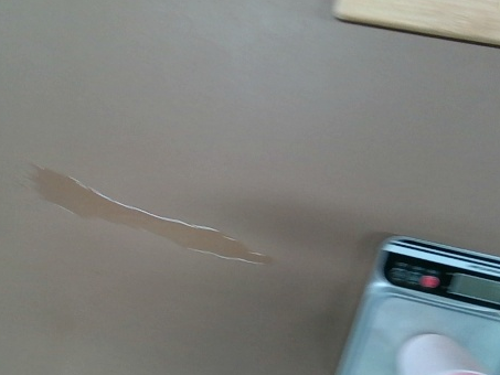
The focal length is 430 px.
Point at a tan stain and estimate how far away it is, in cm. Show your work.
Pixel: (146, 218)
Opposite edges: (30, 180), (262, 264)
Span in the image = sqrt((262 - 30)^2 + (264 - 180)^2) = 247 px
Real span: about 27.3 cm
Distance = focal length * real span / span in the image = 430 * 27.3 / 247 = 47.5 cm
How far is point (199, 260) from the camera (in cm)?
47.0
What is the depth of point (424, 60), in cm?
37.4
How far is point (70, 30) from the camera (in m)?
0.421
